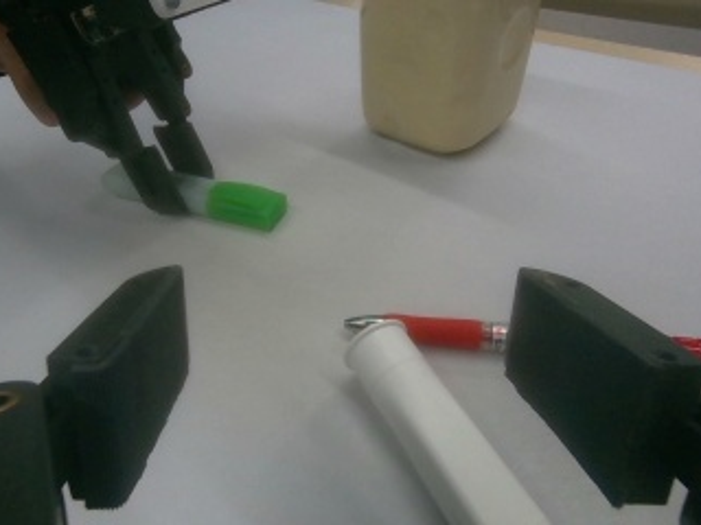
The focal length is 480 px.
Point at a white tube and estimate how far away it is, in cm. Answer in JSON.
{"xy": [480, 495], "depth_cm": 13.6}
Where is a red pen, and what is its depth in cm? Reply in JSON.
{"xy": [463, 333], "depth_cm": 18.9}
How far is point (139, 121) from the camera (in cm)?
37.1
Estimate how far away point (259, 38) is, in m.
0.497
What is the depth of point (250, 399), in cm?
18.5
